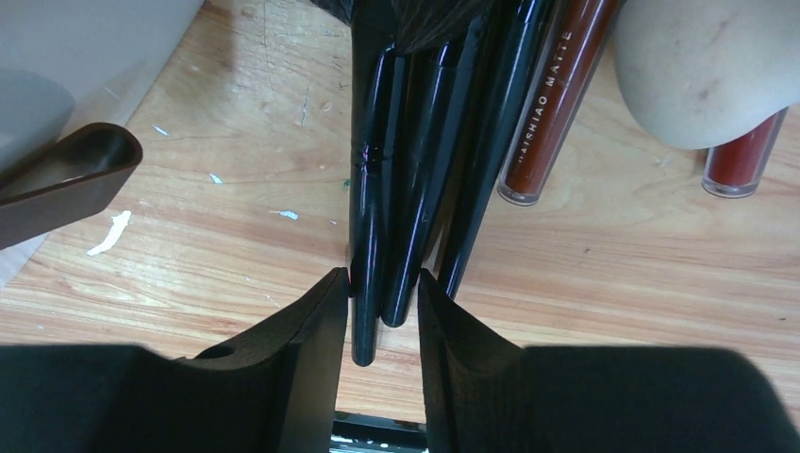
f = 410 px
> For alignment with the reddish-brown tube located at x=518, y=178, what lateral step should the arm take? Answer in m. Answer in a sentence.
Measured left/right from the fingertips, the reddish-brown tube located at x=518, y=178 sits 0.043 m to the right.
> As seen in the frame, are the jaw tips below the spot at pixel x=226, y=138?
Yes.
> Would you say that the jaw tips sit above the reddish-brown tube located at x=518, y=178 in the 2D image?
No.
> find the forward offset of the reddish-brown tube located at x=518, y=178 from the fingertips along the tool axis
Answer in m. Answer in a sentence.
Counting only the direction the gripper points, the reddish-brown tube located at x=518, y=178 is ahead of the jaw tips by 0.009 m.
